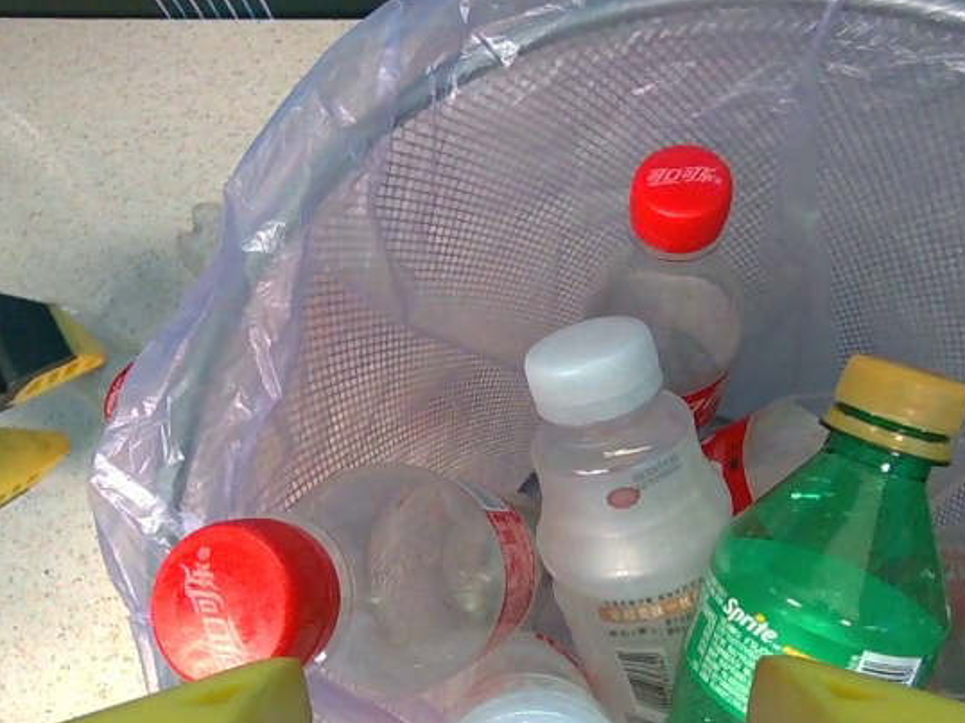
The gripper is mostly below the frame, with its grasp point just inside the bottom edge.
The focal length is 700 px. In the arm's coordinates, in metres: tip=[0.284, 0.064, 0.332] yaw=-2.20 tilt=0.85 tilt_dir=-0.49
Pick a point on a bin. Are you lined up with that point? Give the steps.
Bin: pixel (479, 302)
Spot straight below the gripper: (586, 704)
Error right in the picture ≈ -0.036 m
Error up in the picture ≈ 0.137 m
Picture right, in the arm's axes = (cos(yaw), sin(yaw)) = (cos(-2.20), sin(-2.20)) = (-0.589, -0.808)
Picture up, in the arm's axes = (-sin(yaw), cos(yaw)) = (0.808, -0.589)
Move = error right × picture right + error up × picture up = -0.036 × (-0.589, -0.808) + 0.137 × (0.808, -0.589) = (0.132, -0.052) m
Goal = tip + move = (0.284, 0.064) + (0.132, -0.052) = (0.416, 0.012) m
Distance to move = √(0.132² + (-0.052)²) = 0.142 m
Lined up (within 0.02 m)? 0.142 ≥ 0.02, so no
